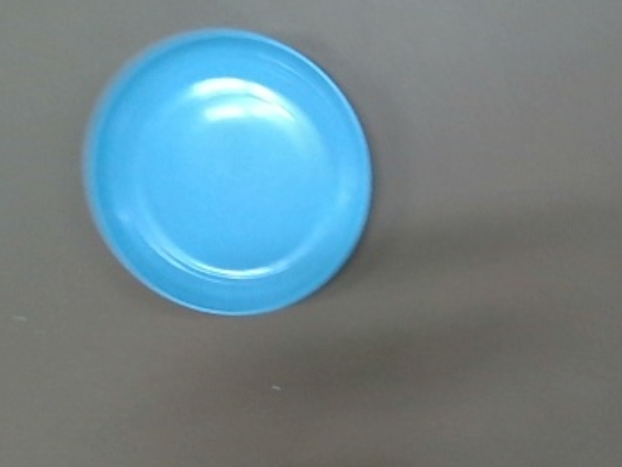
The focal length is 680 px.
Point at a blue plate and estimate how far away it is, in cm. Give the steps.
Pixel: (229, 159)
Opposite edges: (124, 69), (331, 276)
Apparent span = √((331 − 124)² + (276 − 69)²) = 293 px
Real span ≈ 20.1 cm
Distance = focal length × real span ÷ apparent span = 680 × 20.1 ÷ 293 = 46.6 cm
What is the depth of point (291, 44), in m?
0.47
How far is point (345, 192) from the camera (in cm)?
48.4
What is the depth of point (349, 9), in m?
0.47
